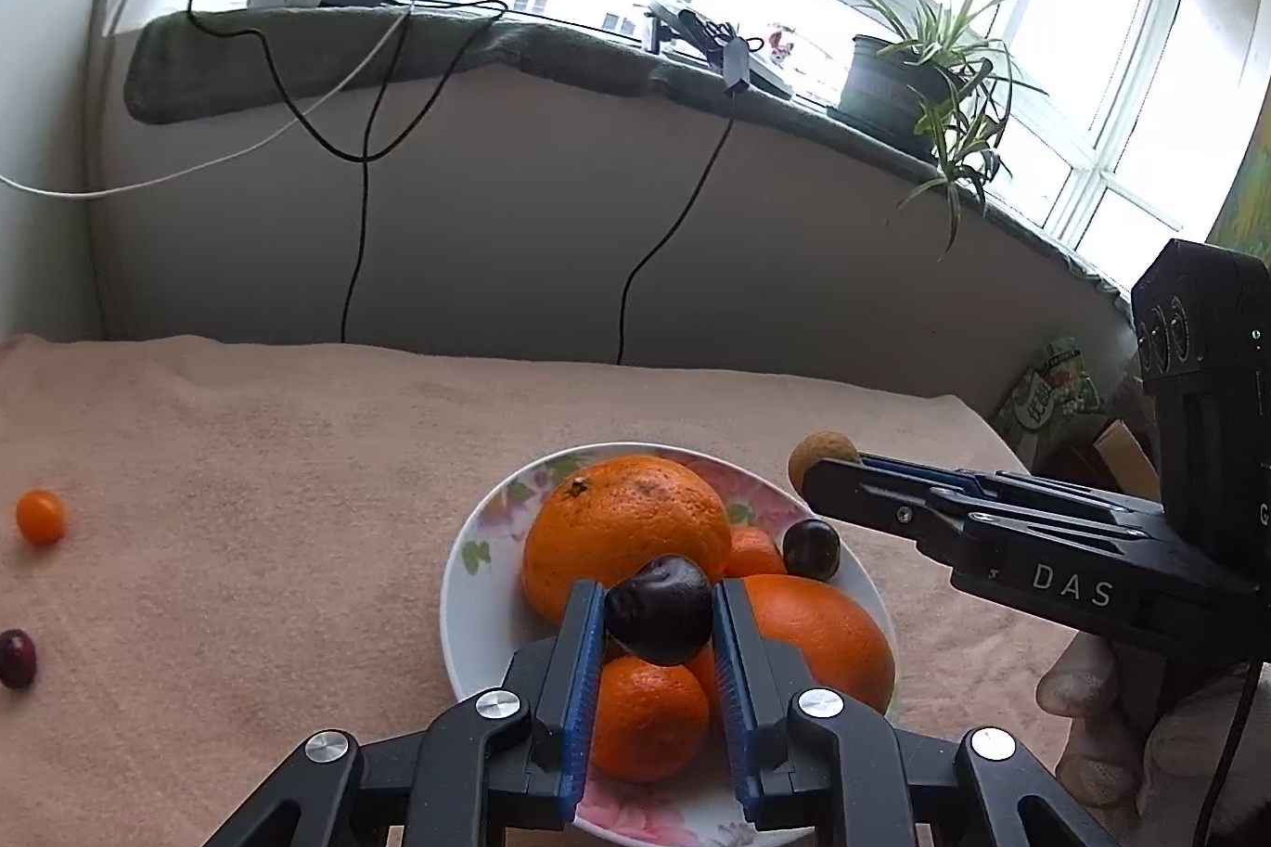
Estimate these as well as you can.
Point to the flowered plate, then give the depth in inches. -> x=476, y=566, 7.6 inches
Locate a small dark round fruit with one point. -> x=813, y=547
Find a large orange and give the pixel. -> x=622, y=535
At which pixel can you see a partly hidden mandarin, and how far away, in inches? -> x=754, y=551, 8.8 inches
